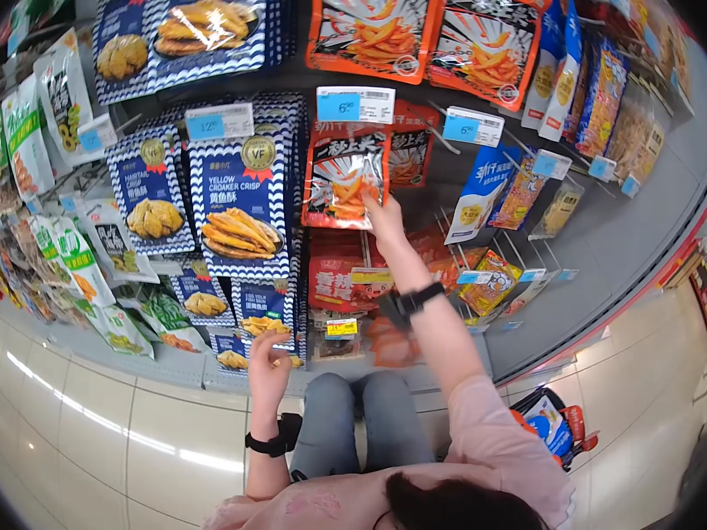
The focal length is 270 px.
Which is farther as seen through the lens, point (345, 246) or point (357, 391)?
point (357, 391)

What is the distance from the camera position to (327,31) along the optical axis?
23.8cm

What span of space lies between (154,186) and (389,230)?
40.3 cm

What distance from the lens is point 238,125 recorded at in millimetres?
254

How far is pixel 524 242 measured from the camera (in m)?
1.02

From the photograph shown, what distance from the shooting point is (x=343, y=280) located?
65.5cm

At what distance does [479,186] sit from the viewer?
455 mm

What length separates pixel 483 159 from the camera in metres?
0.41

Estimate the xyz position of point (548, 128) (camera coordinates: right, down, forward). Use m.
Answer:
(0.279, -0.189, 0.273)

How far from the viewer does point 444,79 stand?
0.981ft

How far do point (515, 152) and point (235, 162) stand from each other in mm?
518

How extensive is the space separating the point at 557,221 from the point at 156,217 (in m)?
0.93

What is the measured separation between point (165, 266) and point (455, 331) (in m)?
0.55

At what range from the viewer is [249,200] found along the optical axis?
354 millimetres

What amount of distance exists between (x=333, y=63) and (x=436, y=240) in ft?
1.83

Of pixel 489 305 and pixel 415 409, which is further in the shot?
pixel 489 305

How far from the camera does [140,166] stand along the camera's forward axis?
329 millimetres

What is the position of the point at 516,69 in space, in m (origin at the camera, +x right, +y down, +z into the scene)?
(0.230, -0.267, 0.251)

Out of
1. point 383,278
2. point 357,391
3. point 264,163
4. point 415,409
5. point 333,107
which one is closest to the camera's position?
point 333,107

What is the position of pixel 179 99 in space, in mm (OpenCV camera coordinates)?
(-418, -400, 465)

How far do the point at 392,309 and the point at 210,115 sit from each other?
372 millimetres

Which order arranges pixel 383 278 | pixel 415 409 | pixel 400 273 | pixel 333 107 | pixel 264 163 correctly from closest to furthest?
pixel 333 107 → pixel 264 163 → pixel 400 273 → pixel 383 278 → pixel 415 409
